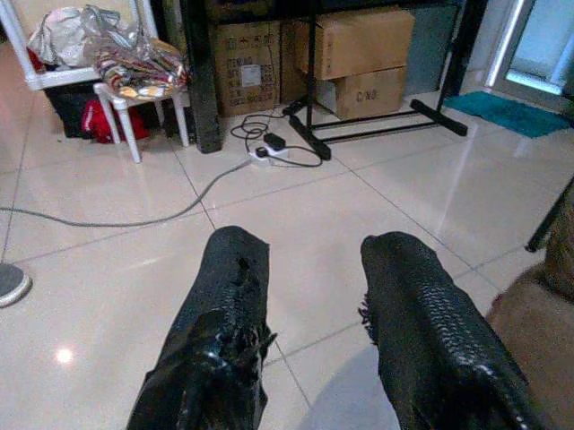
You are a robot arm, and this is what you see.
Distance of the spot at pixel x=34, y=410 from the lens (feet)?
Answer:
~2.3 feet
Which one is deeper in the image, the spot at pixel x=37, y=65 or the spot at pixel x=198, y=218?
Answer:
The spot at pixel x=37, y=65
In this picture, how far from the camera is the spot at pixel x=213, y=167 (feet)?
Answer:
~4.5 feet
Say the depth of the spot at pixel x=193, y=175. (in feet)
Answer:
~4.3 feet
